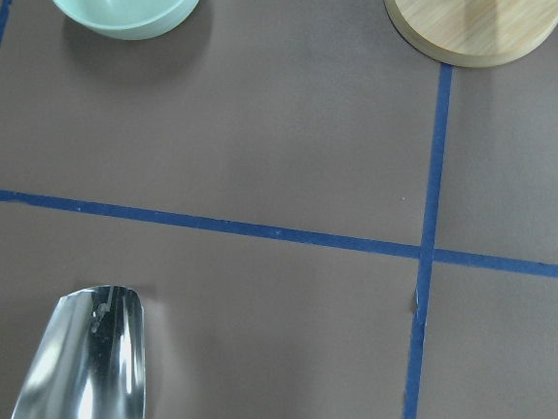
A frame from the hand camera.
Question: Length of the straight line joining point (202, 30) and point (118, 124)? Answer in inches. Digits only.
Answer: 4.4

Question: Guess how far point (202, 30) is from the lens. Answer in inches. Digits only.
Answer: 15.6

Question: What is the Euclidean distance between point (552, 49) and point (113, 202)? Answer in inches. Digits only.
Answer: 15.3

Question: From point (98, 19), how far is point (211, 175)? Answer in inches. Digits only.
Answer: 6.4

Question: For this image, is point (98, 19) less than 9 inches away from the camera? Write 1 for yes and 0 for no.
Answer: 0

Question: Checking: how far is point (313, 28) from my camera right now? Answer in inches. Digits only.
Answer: 15.3

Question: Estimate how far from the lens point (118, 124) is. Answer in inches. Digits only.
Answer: 15.3

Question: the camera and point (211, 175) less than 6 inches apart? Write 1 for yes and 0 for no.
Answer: 0

